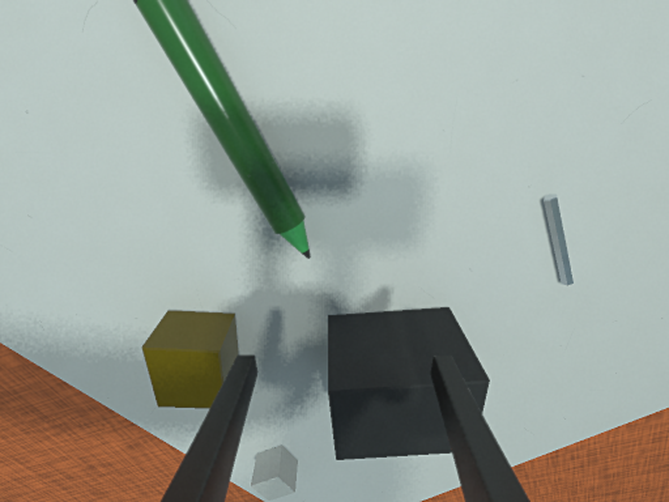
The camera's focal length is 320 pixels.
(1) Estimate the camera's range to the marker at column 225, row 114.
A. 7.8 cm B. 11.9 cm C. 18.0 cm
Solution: B.
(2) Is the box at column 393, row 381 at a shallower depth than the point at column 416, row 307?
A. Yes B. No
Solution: A.
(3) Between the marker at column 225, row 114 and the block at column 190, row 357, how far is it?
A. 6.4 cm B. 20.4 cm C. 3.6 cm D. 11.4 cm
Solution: D.
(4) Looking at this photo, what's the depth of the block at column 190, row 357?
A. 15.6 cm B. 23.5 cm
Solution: A.
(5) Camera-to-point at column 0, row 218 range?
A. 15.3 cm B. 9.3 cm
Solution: A.
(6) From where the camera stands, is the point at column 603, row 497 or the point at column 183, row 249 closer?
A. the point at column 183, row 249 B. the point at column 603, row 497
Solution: A.
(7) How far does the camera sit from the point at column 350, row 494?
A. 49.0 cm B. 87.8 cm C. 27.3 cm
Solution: C.
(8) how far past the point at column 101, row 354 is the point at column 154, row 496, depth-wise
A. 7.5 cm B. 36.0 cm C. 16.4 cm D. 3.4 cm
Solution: A.
